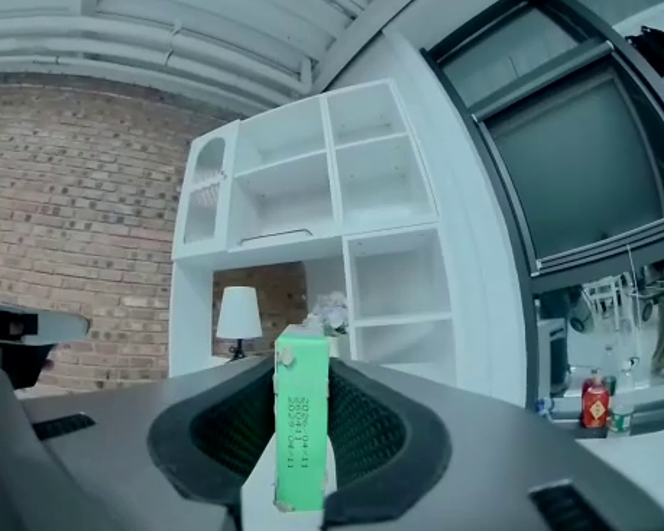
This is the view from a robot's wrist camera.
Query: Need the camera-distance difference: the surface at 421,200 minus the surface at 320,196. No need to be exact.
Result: -24 cm
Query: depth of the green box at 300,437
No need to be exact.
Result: 9 cm
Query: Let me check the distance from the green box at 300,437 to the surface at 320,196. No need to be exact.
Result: 94 cm
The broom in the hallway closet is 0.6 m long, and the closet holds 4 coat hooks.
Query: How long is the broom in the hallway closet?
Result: 0.6 m
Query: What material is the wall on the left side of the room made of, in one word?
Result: Brick
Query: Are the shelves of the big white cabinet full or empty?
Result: The open shelves are mostly empty.
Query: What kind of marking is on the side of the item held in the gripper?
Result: Printed dates and numbers
